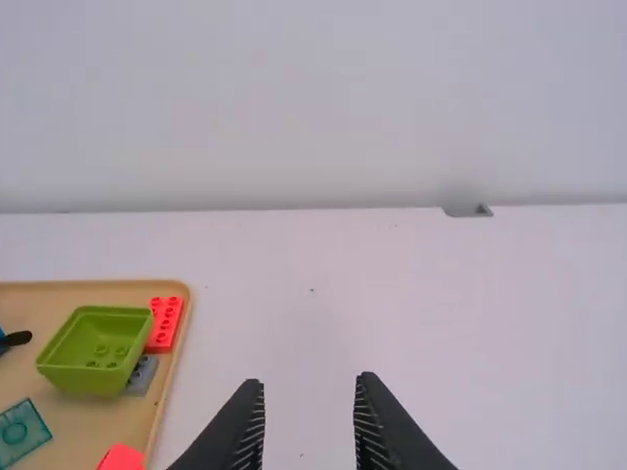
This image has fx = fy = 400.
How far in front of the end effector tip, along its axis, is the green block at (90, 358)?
~15.8 centimeters.
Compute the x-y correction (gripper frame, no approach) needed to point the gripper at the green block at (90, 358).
Left: 16.0 centimeters; down: 12.6 centimeters.
